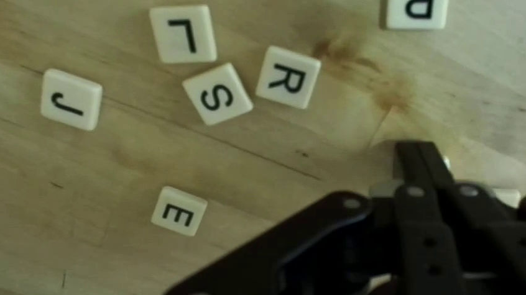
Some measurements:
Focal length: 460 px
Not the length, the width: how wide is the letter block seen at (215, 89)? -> about 1.9 centimetres
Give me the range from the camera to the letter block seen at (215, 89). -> about 15.8 centimetres
